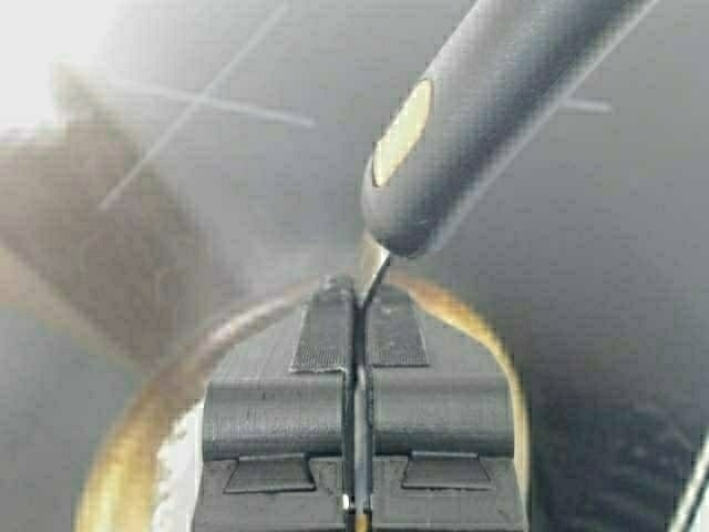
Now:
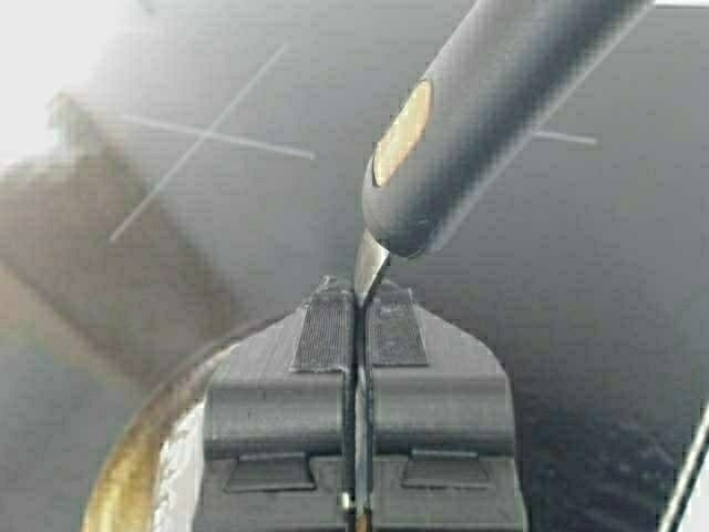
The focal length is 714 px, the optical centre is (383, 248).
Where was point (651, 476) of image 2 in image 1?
[669, 458]
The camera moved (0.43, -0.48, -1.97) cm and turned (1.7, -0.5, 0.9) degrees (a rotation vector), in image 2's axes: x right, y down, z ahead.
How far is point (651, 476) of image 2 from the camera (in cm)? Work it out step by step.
In image 1: (669, 458)
Lens distortion: small
Corrected for the turn = (669, 458) rotated by (-1.7, 0.5, -0.9) degrees = (682, 477)
Parallax in x = 682 - 651 = 31 px
Pixels from centre = 682 - 383 = 299 px
Depth = (focal length · move right - pixels from centre · move ahead) / parallax = (714 · 0.43 - 299 · (-1.97)) / 31 = (307.02 - (-589.03)) / 31 = 896.05 / 31 = 28.9 cm
